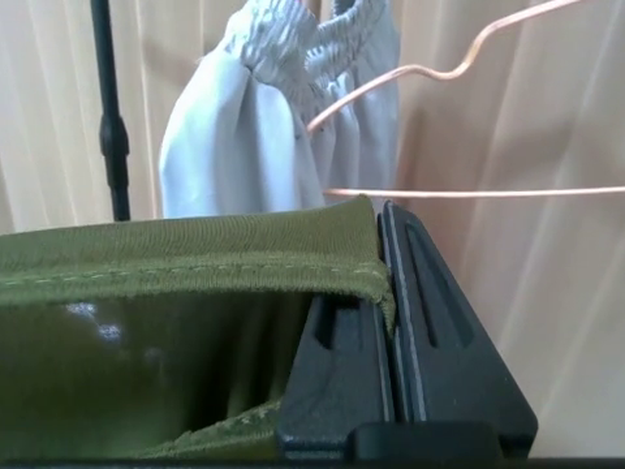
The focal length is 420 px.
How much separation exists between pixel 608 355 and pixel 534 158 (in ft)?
0.862

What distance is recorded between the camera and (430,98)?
468 millimetres

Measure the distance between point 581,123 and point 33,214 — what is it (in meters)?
1.042

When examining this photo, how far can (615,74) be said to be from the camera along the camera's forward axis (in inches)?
15.15

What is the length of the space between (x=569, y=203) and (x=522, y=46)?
6.97 inches

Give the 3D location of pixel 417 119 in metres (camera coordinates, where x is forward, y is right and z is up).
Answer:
(0.484, 0.123, 0.134)

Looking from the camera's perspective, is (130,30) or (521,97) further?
(130,30)

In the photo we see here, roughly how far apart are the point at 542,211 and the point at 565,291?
0.105m

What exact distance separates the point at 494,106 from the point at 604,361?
341 millimetres

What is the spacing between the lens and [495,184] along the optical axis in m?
0.478

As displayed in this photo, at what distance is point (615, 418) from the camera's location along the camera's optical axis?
50.7cm

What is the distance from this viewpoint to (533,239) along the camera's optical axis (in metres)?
0.479

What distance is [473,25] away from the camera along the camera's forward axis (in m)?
0.425

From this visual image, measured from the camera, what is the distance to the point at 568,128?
16.56 inches

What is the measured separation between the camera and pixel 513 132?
1.466 feet

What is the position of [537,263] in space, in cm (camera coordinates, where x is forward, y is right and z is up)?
(48.8, 27.1, -3.5)

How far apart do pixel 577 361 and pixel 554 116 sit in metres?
0.308

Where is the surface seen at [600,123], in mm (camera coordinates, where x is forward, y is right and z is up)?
(405, 294, 114)

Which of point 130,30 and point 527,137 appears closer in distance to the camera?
point 527,137

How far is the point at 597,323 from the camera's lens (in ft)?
1.568
